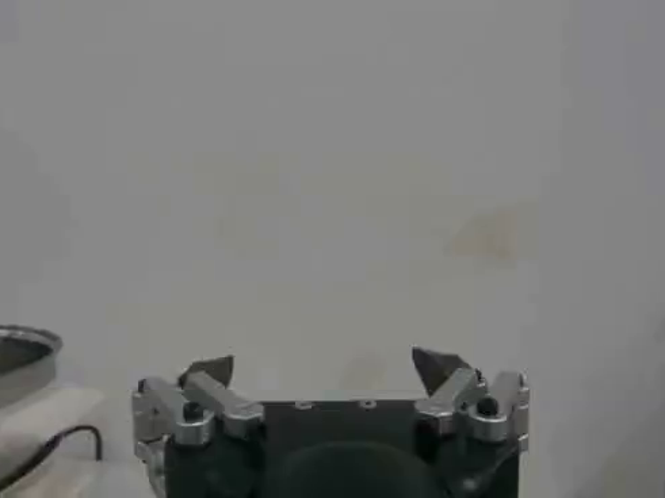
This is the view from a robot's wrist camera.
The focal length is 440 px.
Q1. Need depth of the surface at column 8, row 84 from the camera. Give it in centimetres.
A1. I'd estimate 57.3 centimetres.

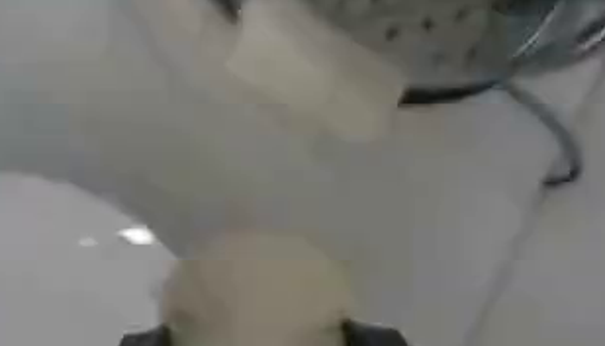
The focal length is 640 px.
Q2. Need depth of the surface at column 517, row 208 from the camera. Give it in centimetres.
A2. I'd estimate 56.9 centimetres.

